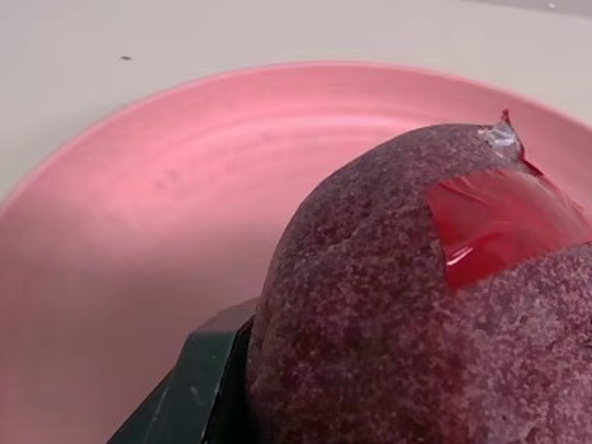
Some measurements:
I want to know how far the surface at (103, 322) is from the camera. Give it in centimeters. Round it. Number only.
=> 14
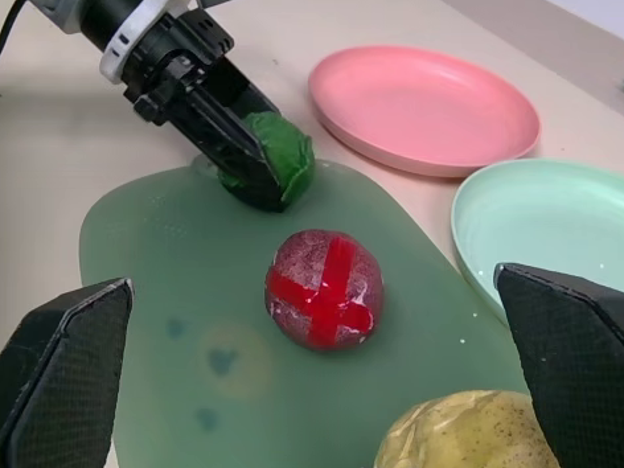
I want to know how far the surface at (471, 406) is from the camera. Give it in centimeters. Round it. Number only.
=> 18
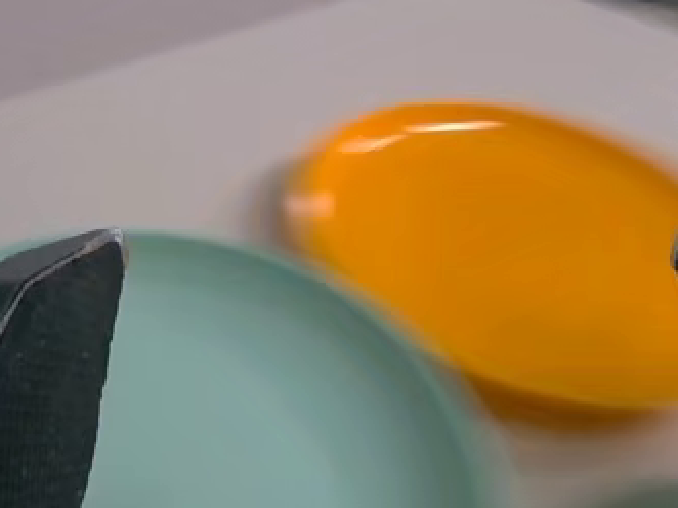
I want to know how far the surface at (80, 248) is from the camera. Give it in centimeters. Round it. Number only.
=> 9
